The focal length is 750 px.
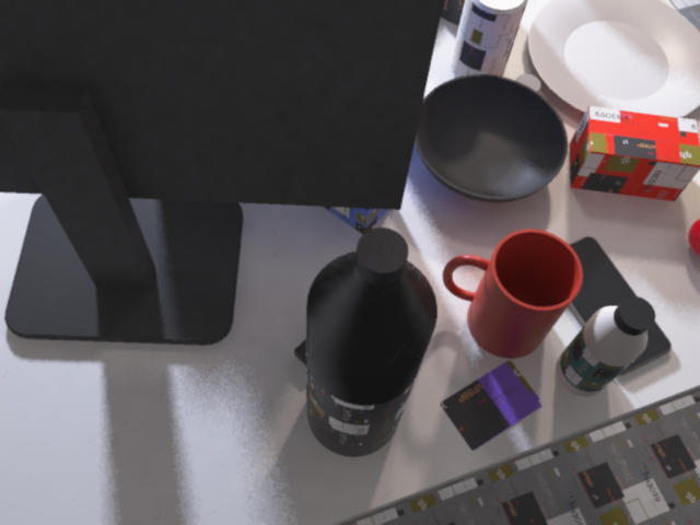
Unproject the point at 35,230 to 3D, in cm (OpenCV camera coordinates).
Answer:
(-32.3, -3.3, 76.7)

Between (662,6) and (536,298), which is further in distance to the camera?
(662,6)

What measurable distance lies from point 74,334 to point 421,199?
1.259ft

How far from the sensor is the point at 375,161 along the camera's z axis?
0.591 m

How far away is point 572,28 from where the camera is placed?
3.111 feet

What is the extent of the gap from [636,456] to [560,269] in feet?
3.365

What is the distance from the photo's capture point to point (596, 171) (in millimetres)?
805

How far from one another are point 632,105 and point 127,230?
1.984 feet

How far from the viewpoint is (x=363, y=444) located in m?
0.646

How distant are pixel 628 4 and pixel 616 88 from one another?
0.455 feet

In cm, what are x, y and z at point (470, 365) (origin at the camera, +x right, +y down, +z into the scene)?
(11.8, 10.1, 73.1)

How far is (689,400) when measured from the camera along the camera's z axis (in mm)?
1614

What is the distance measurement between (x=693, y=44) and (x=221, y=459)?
2.475 feet

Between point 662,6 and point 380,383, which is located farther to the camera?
point 662,6

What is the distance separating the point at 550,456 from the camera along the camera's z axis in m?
1.542

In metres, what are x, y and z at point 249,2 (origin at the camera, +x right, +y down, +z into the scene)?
(-0.060, -0.157, 0.451)

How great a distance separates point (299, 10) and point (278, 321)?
36.0 cm

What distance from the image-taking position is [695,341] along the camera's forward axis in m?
0.756

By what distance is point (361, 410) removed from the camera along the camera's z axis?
557 mm

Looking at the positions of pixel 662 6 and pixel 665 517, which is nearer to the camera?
pixel 662 6

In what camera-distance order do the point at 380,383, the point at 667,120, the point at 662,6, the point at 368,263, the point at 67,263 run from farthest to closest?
the point at 662,6, the point at 667,120, the point at 67,263, the point at 380,383, the point at 368,263

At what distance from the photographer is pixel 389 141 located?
1.864 ft

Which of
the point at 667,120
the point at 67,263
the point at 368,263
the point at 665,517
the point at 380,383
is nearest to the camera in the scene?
the point at 368,263
